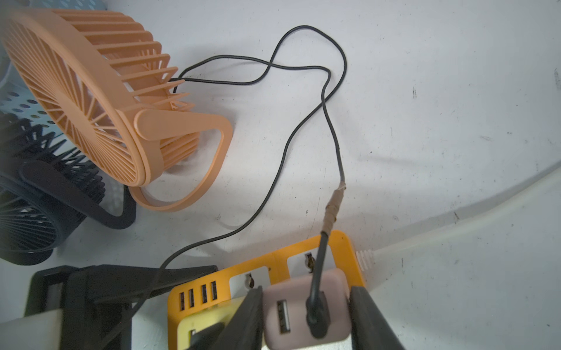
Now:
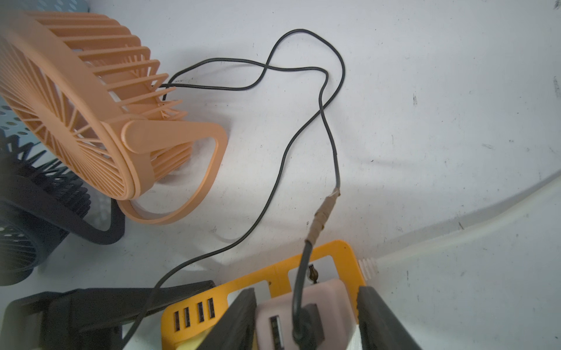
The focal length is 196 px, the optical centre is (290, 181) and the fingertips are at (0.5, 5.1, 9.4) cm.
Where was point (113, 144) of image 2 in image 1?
[126, 131]
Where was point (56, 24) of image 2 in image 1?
[78, 20]
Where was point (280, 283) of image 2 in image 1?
[279, 269]
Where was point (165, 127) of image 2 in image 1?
[174, 117]
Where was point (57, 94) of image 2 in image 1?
[78, 84]
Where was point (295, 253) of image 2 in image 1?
[295, 241]
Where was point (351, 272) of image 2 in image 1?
[348, 263]
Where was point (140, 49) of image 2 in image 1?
[152, 44]
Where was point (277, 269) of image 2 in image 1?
[277, 256]
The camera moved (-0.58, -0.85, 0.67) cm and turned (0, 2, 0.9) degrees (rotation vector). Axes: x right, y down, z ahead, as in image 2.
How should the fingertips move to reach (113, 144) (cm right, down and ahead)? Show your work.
In image 1: (126, 131)
Lens distortion: small, but non-square pixels can throw off triangulation
Depth ~ 12.5 cm
Right of the camera ~ -11.4 cm
Down from the camera ~ -2.2 cm
From the fingertips = (right, down, depth) - fingertips = (-11.4, -2.2, 12.5) - (0.5, 5.1, 9.4) = (-11.9, -7.3, 3.1) cm
Between the fingers? no
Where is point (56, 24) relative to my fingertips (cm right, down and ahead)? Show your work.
In image 1: (78, 20)
Lens distortion: small
Corrected for the turn = (78, 20) rotated by (0, -2, -0.9) degrees = (60, 17)
Shift in y = 17 - 24 = -7 px, too small to triangulate
Depth ~ 12.3 cm
Right of the camera ~ -14.6 cm
Down from the camera ~ -9.2 cm
From the fingertips = (right, down, depth) - fingertips = (-14.6, -9.2, 12.3) - (0.5, 5.1, 9.4) = (-15.1, -14.3, 2.9) cm
Between the fingers? no
